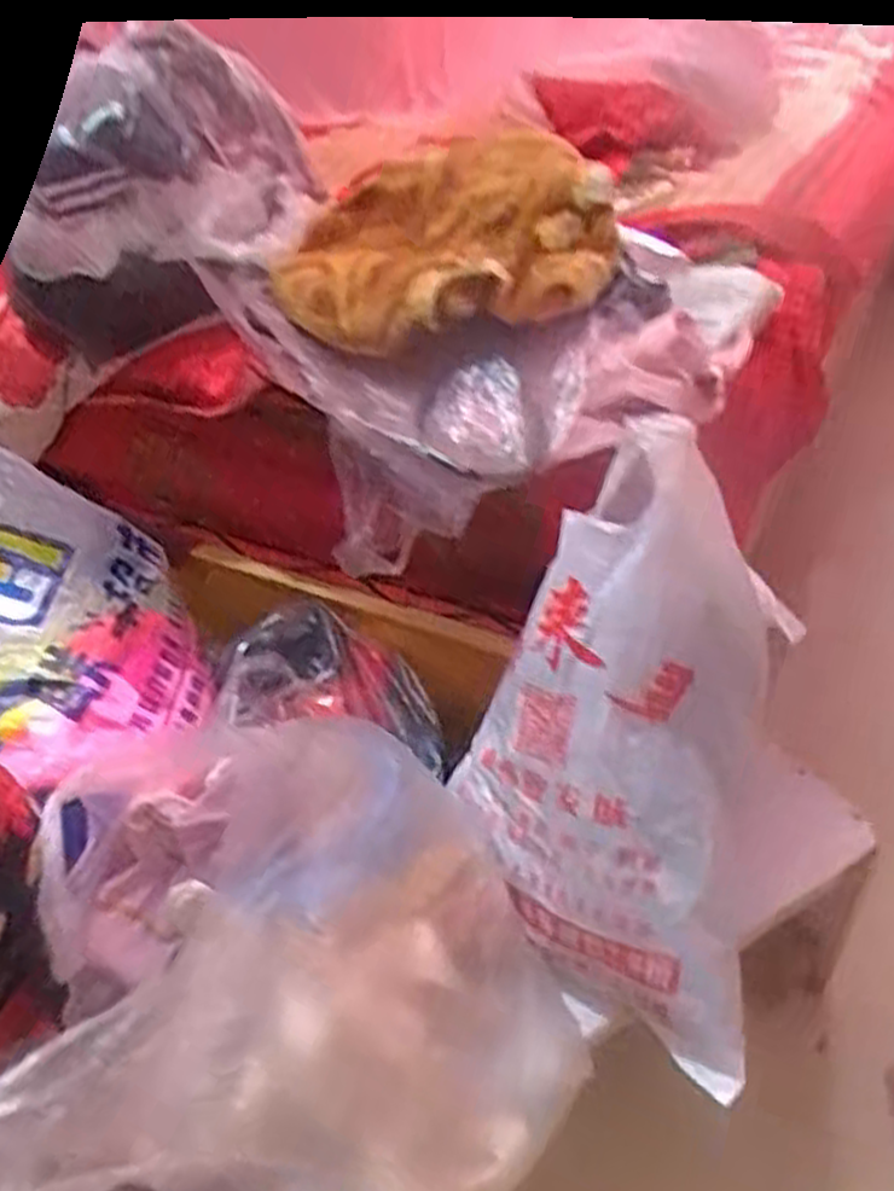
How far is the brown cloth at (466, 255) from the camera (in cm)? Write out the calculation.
Edge pixels: (269, 272), (615, 199)
True size ≈ 26.7 cm
Apparent size = sqrt((615 - 269)^2 + (272 - 199)^2) = 354 px
Focal length ≈ 950 px
Depth = focal length * true size / apparent size = 950 * 26.7 / 354 = 71.7 cm
